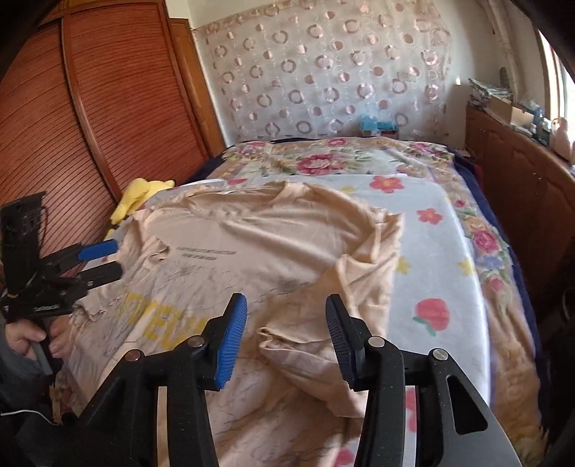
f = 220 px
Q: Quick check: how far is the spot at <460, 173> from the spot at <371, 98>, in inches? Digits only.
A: 44.1
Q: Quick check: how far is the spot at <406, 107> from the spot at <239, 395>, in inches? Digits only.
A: 79.9
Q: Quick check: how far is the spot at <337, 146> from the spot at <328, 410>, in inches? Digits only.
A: 49.7
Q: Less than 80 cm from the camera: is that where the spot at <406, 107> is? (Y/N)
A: N
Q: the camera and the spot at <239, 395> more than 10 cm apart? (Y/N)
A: Y
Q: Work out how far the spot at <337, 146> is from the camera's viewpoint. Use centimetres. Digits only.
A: 115.3
